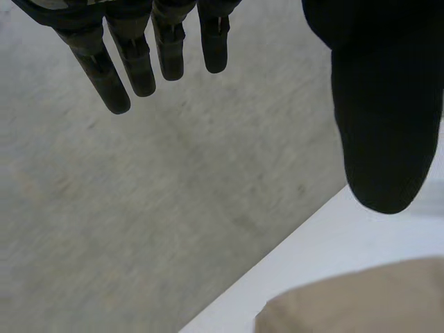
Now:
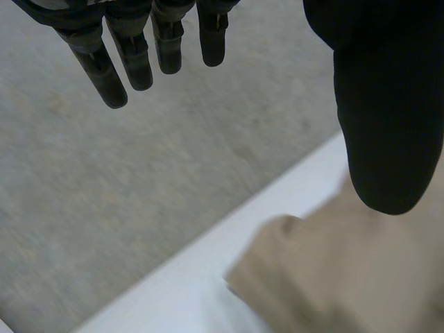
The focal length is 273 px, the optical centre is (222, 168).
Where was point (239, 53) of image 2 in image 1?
[234, 127]
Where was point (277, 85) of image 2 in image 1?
[271, 155]
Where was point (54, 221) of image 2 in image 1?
[55, 303]
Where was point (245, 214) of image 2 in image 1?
[246, 286]
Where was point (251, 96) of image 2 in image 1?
[247, 166]
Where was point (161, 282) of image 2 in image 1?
out of view
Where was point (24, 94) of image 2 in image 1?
[34, 179]
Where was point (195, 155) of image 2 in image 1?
[195, 227]
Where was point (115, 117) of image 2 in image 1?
[119, 194]
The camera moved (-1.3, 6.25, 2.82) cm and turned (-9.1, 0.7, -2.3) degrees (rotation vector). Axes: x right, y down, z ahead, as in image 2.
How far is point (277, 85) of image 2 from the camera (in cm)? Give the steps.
In image 1: (271, 155)
Lens distortion: small
With the camera's turn undone = (271, 155) rotated by (9.1, -0.7, 2.3) degrees = (270, 113)
Shift in y = 113 − 85 = 28 px
Pixels from centre = 113 − 168 = -55 px
Depth = (focal length × move down − pixels from centre × move ahead) / shift = (273 × 6.25 − (-55) × 2.82) / 28 = (1706.25 − (-155.1)) / 28 = 1861.35 / 28 = 66.5 cm
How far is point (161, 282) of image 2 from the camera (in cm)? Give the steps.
In image 1: out of view, so can't triangulate
Depth by eye ≈ 53.9 cm
